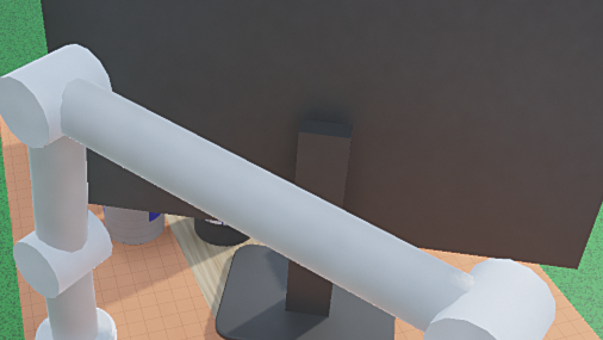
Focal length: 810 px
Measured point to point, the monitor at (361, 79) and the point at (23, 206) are 22.7 inches apart.
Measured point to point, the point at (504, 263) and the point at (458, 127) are 11.1 inches apart.
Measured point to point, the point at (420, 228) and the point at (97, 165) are 15.1 inches apart.
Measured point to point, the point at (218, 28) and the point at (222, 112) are 4.0 inches apart.
